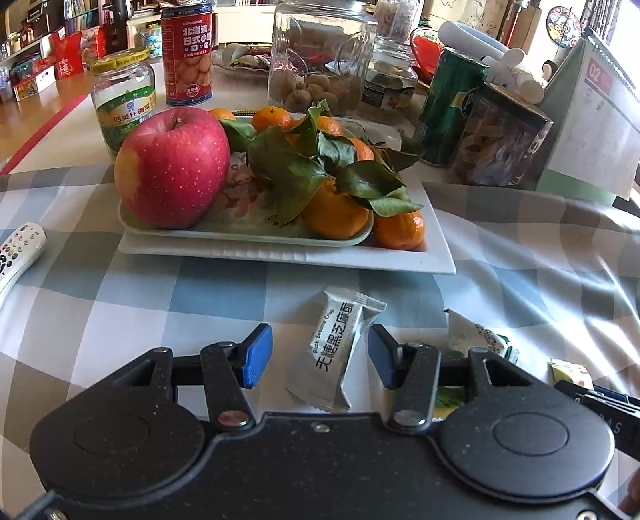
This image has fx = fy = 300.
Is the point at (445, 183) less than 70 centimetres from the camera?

yes

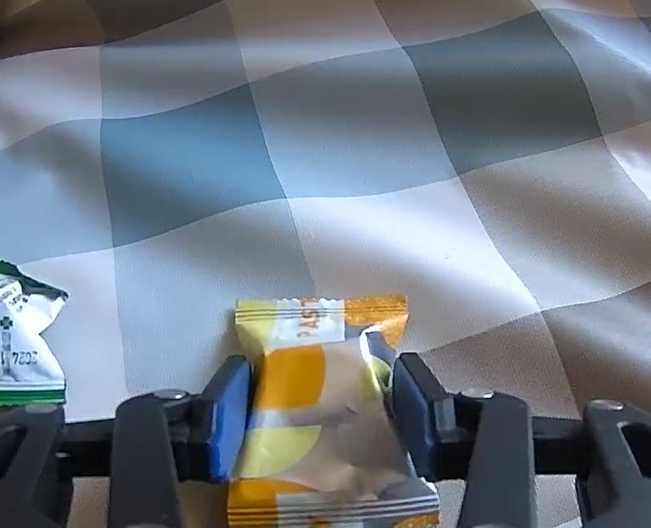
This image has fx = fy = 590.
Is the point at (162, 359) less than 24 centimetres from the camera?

yes

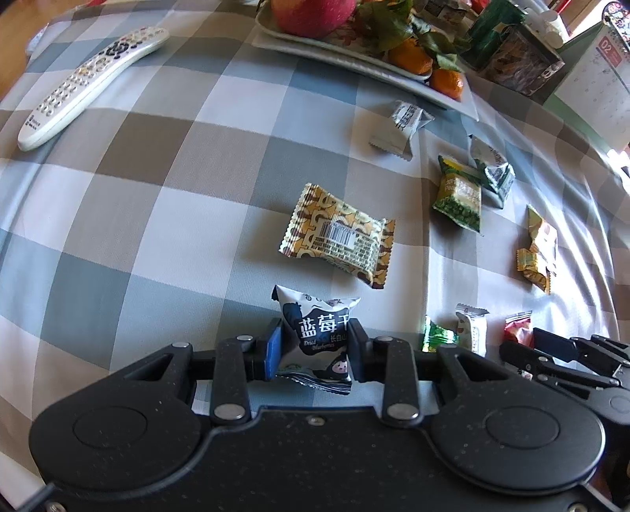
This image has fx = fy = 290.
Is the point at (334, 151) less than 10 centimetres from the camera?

no

